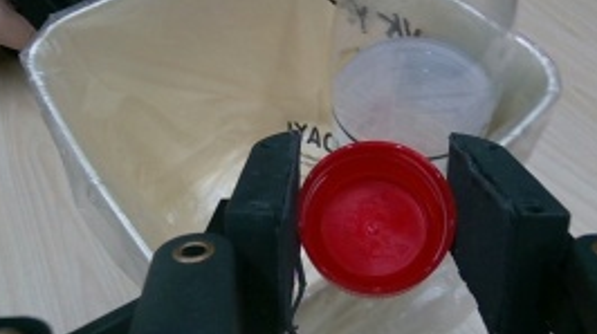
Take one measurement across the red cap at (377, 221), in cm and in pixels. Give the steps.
Real size: about 2.8 cm
Edges: (377, 142), (377, 294)
Apparent size = 294 - 142 = 152 px
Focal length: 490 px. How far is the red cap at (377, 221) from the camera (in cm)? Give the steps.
Depth = focal length * real size / apparent size = 490 * 2.8 / 152 = 9.0 cm
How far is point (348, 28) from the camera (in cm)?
15.9
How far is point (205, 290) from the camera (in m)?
0.06
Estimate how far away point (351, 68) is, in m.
0.17
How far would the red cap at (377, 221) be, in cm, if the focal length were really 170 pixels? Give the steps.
Depth = focal length * real size / apparent size = 170 * 2.8 / 152 = 3.1 cm
